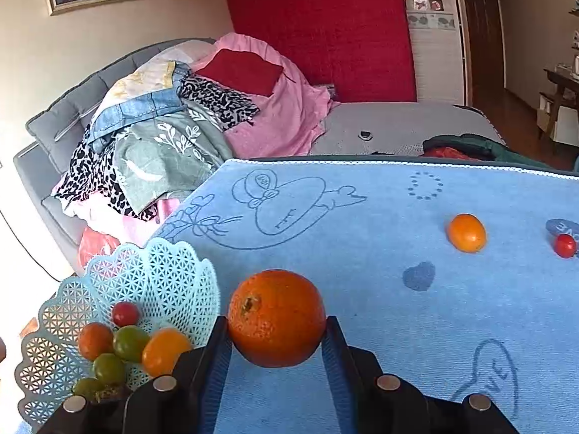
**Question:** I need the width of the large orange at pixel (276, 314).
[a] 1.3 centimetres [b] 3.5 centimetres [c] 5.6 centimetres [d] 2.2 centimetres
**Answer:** [b] 3.5 centimetres

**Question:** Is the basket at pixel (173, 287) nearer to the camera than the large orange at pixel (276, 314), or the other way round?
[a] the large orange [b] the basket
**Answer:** [a] the large orange

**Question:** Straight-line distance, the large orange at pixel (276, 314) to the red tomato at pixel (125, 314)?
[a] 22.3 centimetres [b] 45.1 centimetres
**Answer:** [a] 22.3 centimetres

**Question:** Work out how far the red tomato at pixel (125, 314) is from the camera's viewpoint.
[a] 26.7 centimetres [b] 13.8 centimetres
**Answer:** [a] 26.7 centimetres

